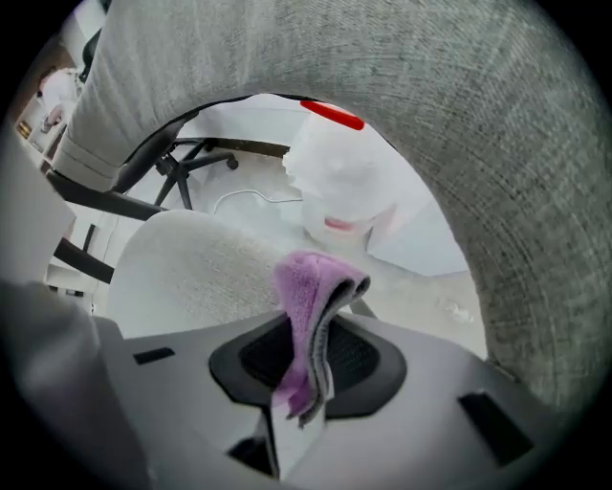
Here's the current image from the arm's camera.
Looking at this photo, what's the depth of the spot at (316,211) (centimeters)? That's 38.9 centimeters.
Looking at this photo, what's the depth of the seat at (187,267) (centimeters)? That's 14.0 centimeters.
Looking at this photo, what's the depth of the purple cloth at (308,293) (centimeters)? That's 9.1 centimeters.
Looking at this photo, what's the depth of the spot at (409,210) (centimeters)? That's 27.4 centimeters.
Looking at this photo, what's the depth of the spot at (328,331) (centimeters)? That's 8.9 centimeters.
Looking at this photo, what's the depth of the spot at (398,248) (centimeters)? That's 41.0 centimeters.
